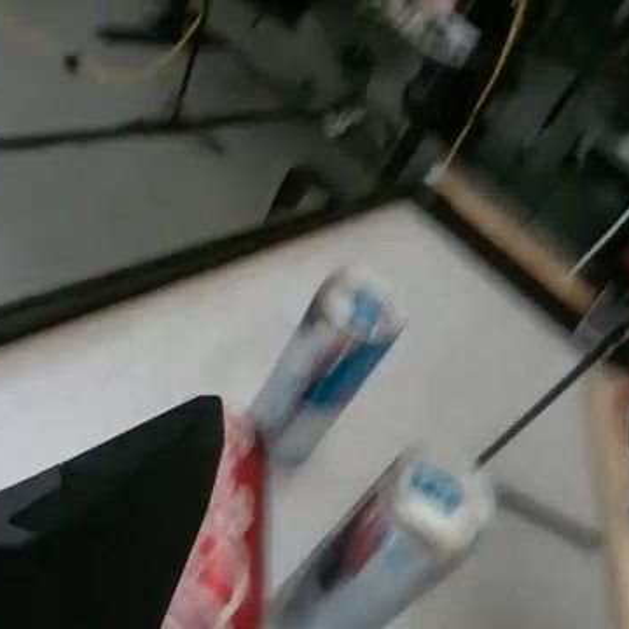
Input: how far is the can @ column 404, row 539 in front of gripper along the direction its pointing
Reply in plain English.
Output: Only counting the approach direction, the can @ column 404, row 539 is forward of the fingertip plane by 9.1 centimetres.
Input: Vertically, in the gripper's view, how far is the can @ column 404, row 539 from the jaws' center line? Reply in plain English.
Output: The gripper's vertical error to the can @ column 404, row 539, expressed in its own frame, is 10.9 centimetres down.
